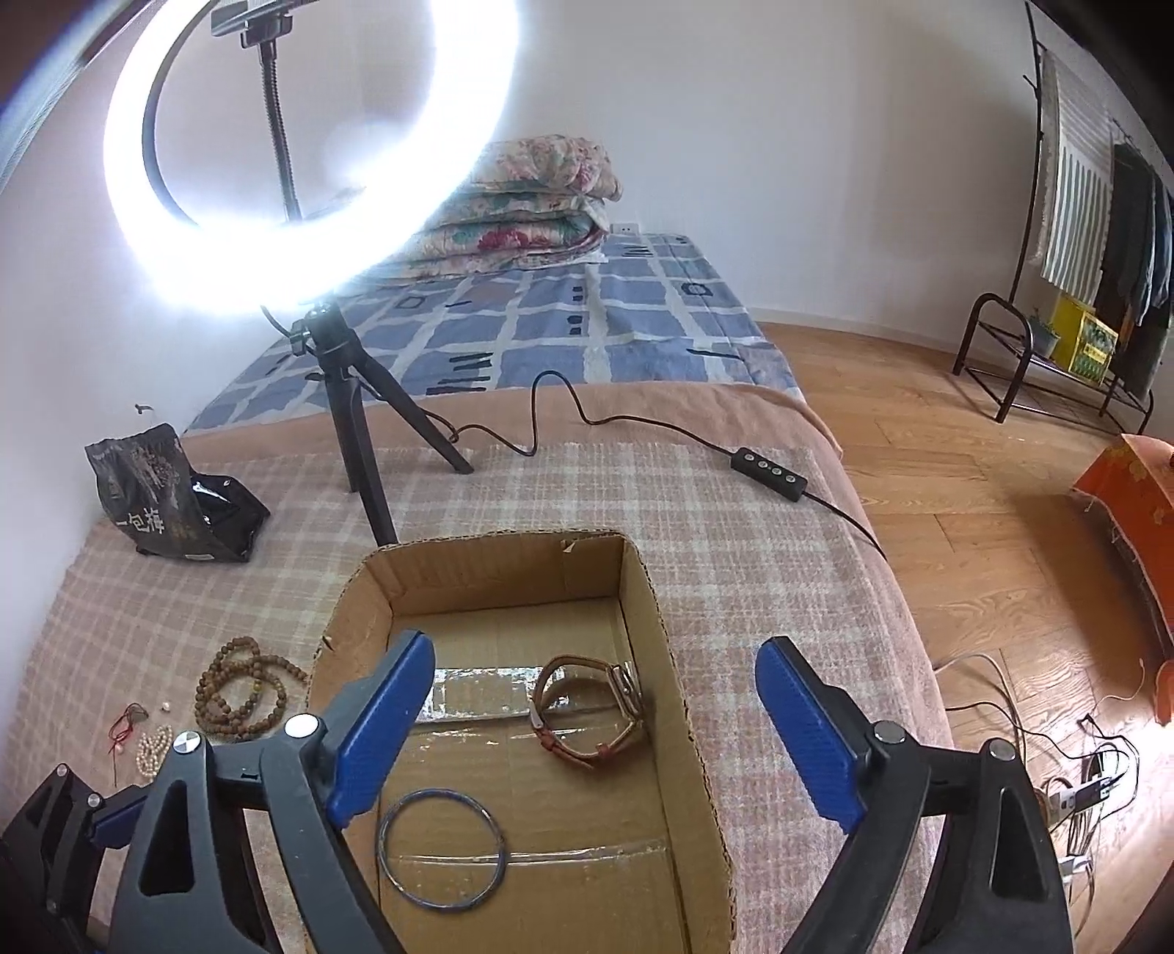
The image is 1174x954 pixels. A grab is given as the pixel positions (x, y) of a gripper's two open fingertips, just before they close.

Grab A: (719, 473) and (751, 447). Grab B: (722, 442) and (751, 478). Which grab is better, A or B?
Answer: A

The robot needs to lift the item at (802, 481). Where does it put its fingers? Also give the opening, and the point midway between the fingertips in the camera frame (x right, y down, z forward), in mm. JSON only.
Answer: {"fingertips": [[755, 493], [776, 459]], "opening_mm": 58, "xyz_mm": [153, -30, 371]}

